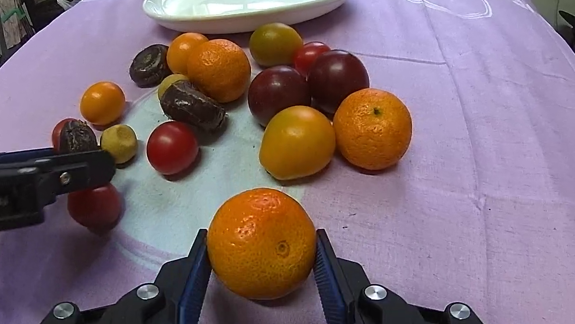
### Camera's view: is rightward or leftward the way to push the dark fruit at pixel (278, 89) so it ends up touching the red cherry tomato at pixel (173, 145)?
leftward

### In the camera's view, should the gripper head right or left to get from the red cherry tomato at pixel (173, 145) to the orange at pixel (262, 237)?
right

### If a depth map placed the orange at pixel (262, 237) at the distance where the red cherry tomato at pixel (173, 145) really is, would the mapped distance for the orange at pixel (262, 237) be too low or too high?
too high

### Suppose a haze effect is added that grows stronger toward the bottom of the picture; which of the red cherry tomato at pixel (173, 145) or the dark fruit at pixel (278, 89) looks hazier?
the red cherry tomato

